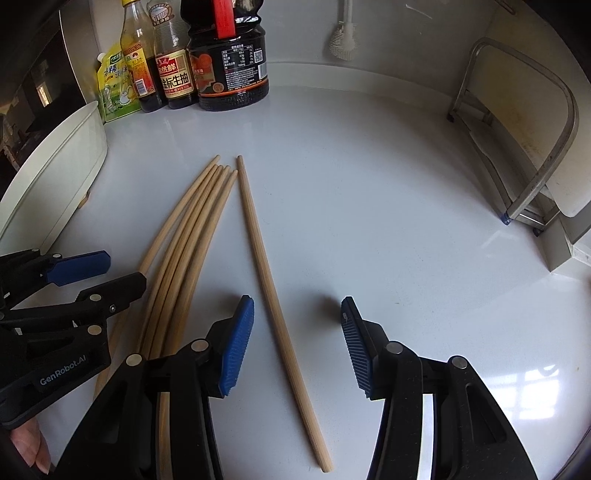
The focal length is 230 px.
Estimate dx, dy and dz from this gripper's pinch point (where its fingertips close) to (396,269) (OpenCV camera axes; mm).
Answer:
(64, -25, 8)

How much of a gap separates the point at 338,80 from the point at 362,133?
13.8 centimetres

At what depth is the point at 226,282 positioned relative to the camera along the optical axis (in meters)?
0.133

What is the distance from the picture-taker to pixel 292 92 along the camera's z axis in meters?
0.266

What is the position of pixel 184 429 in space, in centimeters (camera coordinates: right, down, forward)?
(-2.9, 4.7, 4.0)

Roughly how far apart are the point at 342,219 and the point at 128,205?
7.47 inches

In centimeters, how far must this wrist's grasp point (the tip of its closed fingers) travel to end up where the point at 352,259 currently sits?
4.8

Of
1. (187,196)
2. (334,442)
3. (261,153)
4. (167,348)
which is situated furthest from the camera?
(261,153)

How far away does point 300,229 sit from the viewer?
151mm

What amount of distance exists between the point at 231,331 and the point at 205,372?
23 mm

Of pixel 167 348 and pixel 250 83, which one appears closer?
pixel 167 348

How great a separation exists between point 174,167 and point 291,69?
230 mm

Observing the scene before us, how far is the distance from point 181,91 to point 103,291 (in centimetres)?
30.0

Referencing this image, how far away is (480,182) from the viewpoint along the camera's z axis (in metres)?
0.185

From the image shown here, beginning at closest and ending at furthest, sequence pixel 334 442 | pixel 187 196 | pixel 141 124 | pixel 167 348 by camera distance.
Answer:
pixel 334 442, pixel 167 348, pixel 187 196, pixel 141 124

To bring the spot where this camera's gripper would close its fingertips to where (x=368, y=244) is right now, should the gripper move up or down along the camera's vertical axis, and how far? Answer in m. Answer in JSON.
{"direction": "up", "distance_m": 0.041}

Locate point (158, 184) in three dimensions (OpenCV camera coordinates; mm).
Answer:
(-129, -62, 177)

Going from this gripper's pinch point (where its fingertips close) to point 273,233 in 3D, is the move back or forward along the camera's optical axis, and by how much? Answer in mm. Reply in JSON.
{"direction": "forward", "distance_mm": 20}

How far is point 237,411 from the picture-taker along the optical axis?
0.316 ft

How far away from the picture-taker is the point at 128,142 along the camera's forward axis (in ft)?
0.747

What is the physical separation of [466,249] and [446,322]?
0.066 meters

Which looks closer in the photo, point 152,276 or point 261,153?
point 152,276

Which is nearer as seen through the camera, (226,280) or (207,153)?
(226,280)

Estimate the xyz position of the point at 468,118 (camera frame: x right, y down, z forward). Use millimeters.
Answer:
(261, -203, 225)

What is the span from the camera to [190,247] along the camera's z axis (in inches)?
5.43

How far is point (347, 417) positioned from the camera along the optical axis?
9.5 cm

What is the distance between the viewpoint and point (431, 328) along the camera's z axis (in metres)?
0.117
